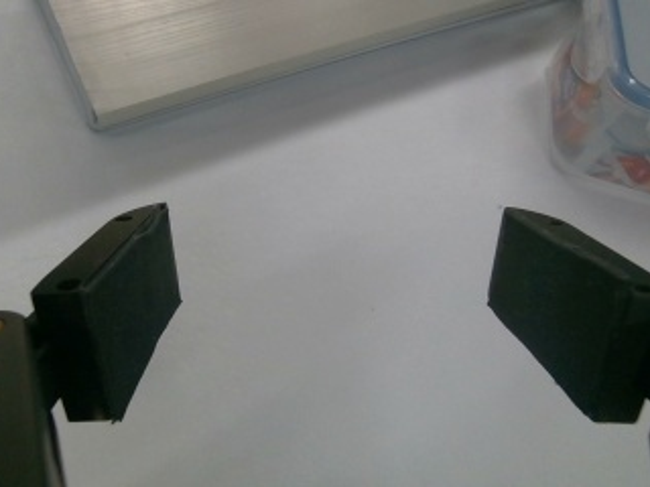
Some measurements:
Input: Does the point at (419, 364) appear deeper in the image than the point at (543, 287)? Return a boolean.
Output: true
Input: Please tell me the depth of the point at (193, 260) as seen from the camera.
Output: approx. 211 millimeters
Input: What is the depth value of the point at (256, 258)?
Output: approx. 217 millimeters
Input: How far away does the point at (5, 141) sit from the point where this was shot?
Output: approx. 228 millimeters
Input: Which is nearer in depth, the point at (500, 27) or the point at (352, 266)?
Output: the point at (352, 266)
